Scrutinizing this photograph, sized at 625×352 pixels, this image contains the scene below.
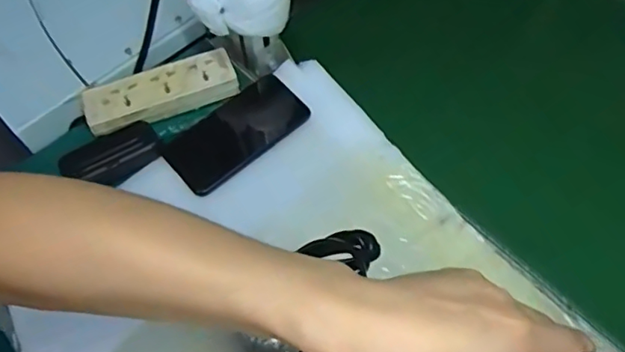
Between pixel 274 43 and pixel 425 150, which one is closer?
pixel 274 43

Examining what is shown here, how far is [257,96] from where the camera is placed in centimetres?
72.6

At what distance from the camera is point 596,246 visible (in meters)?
0.74

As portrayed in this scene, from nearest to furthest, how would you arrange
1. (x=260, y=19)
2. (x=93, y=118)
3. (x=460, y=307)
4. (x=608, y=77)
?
(x=460, y=307), (x=260, y=19), (x=93, y=118), (x=608, y=77)

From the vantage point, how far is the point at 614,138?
0.72m

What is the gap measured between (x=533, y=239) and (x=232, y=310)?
592 mm

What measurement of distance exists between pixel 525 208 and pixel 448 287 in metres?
0.51

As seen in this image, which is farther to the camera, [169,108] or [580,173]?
[580,173]

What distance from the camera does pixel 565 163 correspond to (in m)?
0.75

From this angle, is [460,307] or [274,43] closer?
[460,307]

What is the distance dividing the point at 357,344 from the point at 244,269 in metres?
0.07

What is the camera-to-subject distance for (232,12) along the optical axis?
56.7 centimetres

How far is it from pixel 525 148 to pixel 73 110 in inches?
22.51

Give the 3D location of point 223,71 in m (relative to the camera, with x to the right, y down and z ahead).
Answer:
(-0.102, -0.120, 0.654)

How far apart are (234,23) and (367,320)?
0.39 metres

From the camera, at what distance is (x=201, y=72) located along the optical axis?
654mm

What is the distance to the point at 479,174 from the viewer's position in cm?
77.8

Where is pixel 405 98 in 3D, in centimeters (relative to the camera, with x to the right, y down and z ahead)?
(12.5, -10.4, 75.9)

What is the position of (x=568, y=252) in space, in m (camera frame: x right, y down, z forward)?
(0.342, 0.101, 0.756)

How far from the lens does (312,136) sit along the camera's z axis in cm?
62.0

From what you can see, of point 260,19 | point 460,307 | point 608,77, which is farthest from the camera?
point 608,77

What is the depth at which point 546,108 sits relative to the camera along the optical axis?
29.33 inches

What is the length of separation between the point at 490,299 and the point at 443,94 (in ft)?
1.61
